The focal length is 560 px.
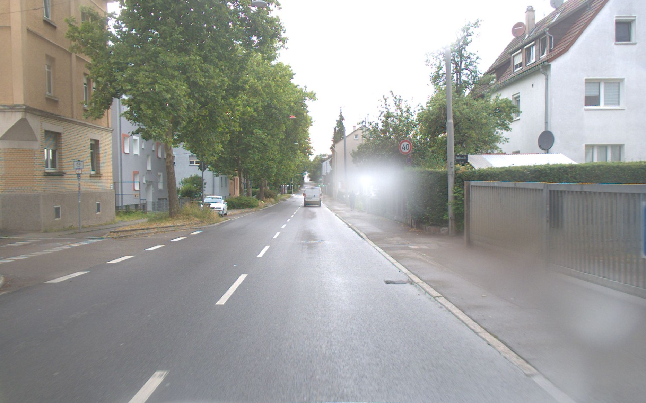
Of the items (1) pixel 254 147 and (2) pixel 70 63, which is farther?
(1) pixel 254 147

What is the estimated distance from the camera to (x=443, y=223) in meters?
19.9

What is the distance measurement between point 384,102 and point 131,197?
23.2 meters

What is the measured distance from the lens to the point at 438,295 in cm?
865

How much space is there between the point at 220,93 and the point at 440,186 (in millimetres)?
11434

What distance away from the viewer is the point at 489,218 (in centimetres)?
1411

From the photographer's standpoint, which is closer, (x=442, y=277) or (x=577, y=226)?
(x=577, y=226)

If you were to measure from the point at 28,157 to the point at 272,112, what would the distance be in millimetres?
28310

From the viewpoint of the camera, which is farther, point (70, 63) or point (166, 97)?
point (70, 63)

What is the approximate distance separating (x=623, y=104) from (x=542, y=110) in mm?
3508

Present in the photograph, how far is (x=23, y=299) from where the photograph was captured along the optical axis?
8301 millimetres

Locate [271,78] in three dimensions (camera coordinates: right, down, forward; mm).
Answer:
(-4571, -10515, 50132)

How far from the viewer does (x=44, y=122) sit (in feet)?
80.3

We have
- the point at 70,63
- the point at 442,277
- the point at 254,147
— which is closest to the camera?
the point at 442,277

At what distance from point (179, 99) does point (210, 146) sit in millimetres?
10571

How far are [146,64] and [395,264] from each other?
14.4 metres

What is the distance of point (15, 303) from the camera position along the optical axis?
7.97 m

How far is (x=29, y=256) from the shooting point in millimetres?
15502

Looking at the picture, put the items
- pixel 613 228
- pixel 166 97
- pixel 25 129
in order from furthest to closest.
1. pixel 25 129
2. pixel 166 97
3. pixel 613 228

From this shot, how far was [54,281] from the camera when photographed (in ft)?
33.5

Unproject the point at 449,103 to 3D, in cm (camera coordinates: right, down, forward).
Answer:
(432, -319, 1907)

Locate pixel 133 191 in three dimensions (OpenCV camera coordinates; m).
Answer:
(-15.33, -0.80, 45.37)

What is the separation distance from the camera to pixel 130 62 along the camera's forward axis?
69.0 feet
